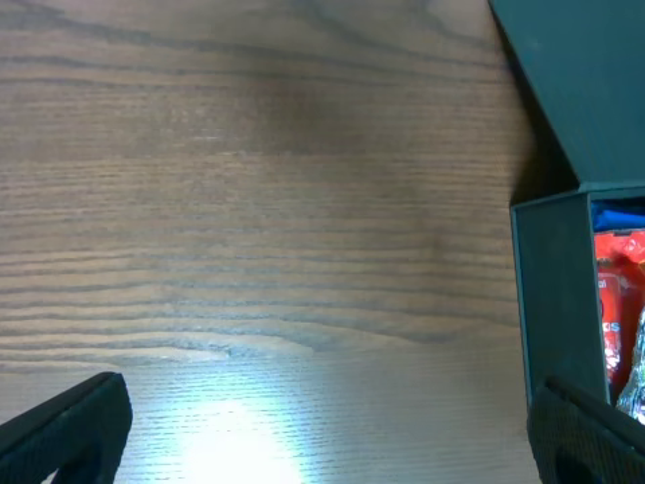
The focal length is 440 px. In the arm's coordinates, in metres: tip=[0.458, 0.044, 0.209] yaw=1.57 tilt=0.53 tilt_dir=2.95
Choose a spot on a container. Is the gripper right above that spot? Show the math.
Container: pixel (550, 323)
Where the gripper would land: (290, 309)
Gap right in the image ≈ 0.175 m
Gap up in the image ≈ -0.008 m
Image right, in the arm's axes = (cos(yaw), sin(yaw)) = (cos(1.57), sin(1.57)) = (0.001, 1.000)
Image up, in the arm's axes = (-sin(yaw), cos(yaw)) = (-1.000, 0.001)
Move = gap right · image right + gap up · image up = 0.175 · (0.001, 1.000) + (-0.008) · (-1.000, 0.001) = (0.008, 0.175) m
Goal = tip + move = (0.458, 0.044) + (0.008, 0.175) = (0.466, 0.219) m
Distance to move = √(0.008² + 0.175²) = 0.175 m
Lined up (within 0.02 m)? 0.175 ≥ 0.02, so no
